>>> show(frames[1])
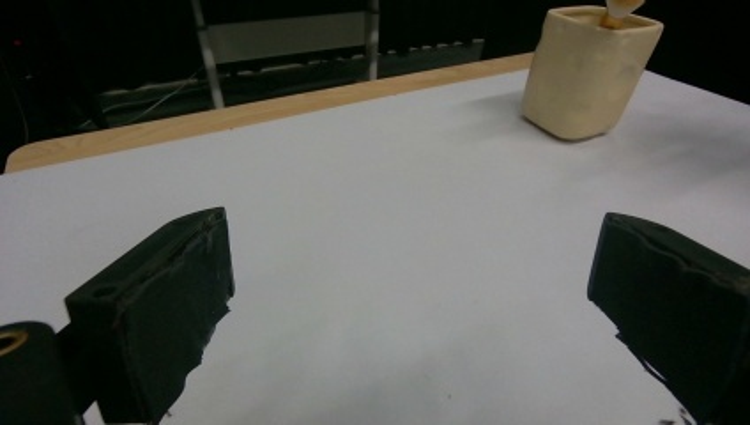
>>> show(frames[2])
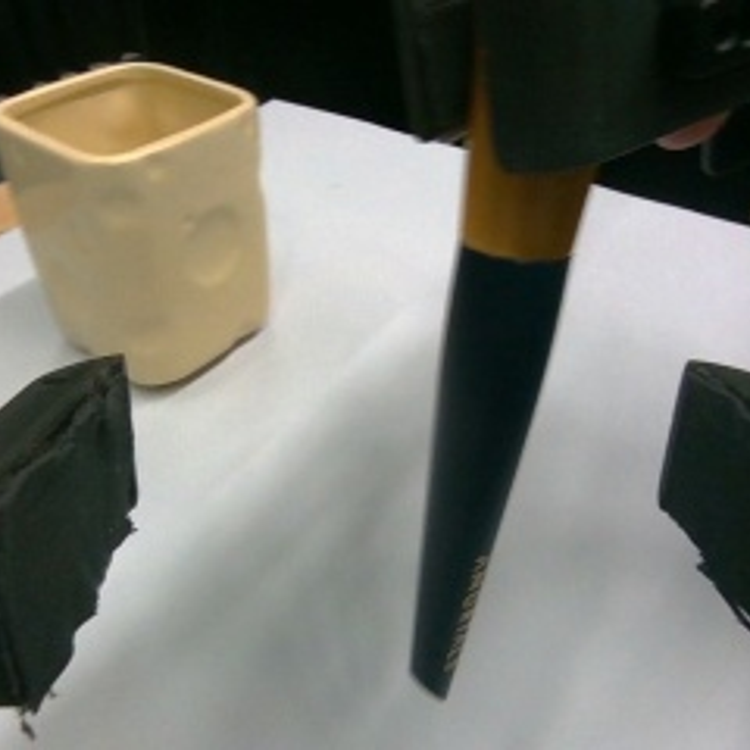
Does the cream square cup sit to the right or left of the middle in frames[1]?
right
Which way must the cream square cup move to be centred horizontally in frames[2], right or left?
right
